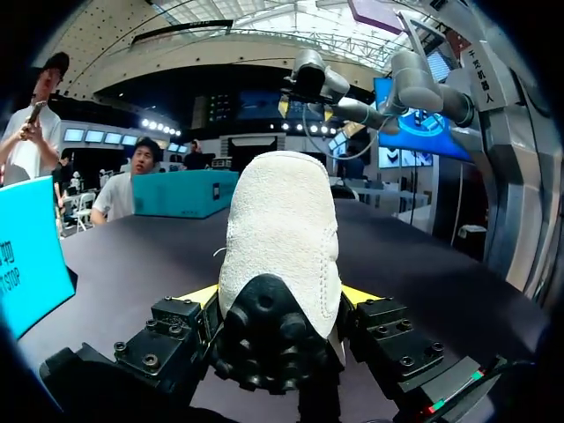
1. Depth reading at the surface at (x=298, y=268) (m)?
0.075 metres
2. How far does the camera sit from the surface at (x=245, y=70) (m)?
4.651 metres
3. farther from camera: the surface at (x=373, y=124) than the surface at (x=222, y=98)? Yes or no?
no
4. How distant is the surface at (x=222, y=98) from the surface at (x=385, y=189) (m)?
5.523 metres
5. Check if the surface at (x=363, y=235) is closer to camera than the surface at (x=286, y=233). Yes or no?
no
